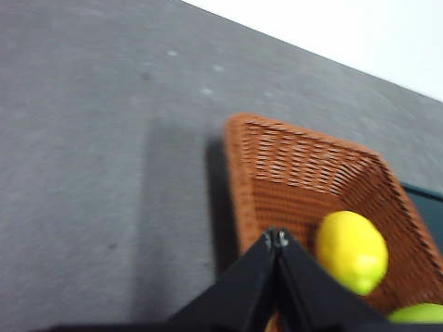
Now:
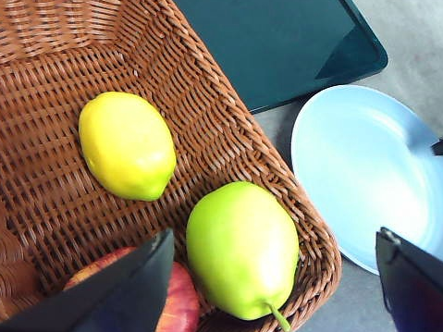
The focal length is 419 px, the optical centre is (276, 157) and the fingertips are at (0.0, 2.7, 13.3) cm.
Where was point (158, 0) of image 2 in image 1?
[388, 175]
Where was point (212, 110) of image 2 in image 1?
[413, 257]
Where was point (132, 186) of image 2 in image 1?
[352, 273]
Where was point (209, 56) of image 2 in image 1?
[419, 218]
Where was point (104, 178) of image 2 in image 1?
[334, 259]
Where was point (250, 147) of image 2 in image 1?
out of view
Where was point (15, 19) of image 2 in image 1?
[296, 158]
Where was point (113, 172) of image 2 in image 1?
[343, 256]
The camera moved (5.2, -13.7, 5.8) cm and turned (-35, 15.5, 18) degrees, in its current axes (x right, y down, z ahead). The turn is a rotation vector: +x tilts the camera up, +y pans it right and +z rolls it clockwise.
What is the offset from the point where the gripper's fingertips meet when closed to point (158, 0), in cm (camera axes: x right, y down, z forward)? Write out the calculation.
In image 1: (388, 175)
Lens distortion: small
Corrected for the turn = (388, 175) rotated by (35, -15.5, -18) degrees = (235, -128)
Parallax in y = -128 - 0 = -128 px
Pixels from centre = -128 - 157 = -285 px
Depth = (focal length * move down - pixels from centre * move ahead) / parallax = (419 * (-13.7) - (-285) * 5.8) / (-128) = (-5740.3 - (-1653)) / (-128) = -4087.3 / (-128) = 31.9 cm
Right of the camera = (x - centre x) * depth / focal length = (158 - 276) * 31.9 / 419 = -9.0 cm
Down from the camera = (y - centre y) * depth / focal length = (0 - 157) * 31.9 / 419 = -12.0 cm
Offset = (right, down, depth) - fingertips = (-9.0, -12.0, 31.9) - (0.0, 2.7, 13.3) = (-9.0, -14.7, 18.6) cm
Would the fingertips close on that exact spot? no
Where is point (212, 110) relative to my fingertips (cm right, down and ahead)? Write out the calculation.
In image 1: (413, 257)
Lens distortion: small
Corrected for the turn = (413, 257) rotated by (35, -15.5, -18) degrees = (281, -36)
Parallax in y = -36 - 110 = -146 px
Pixels from centre = -36 - 157 = -193 px
Depth = (focal length * move down - pixels from centre * move ahead) / parallax = (419 * (-13.7) - (-193) * 5.8) / (-146) = (-5740.3 - (-1119.4)) / (-146) = -4620.9 / (-146) = 31.6 cm
Right of the camera = (x - centre x) * depth / focal length = (212 - 276) * 31.6 / 419 = -4.8 cm
Down from the camera = (y - centre y) * depth / focal length = (110 - 157) * 31.6 / 419 = -3.5 cm
Offset = (right, down, depth) - fingertips = (-4.8, -3.5, 31.6) - (0.0, 2.7, 13.3) = (-4.8, -6.2, 18.3) cm
Would the fingertips close on that exact spot? no
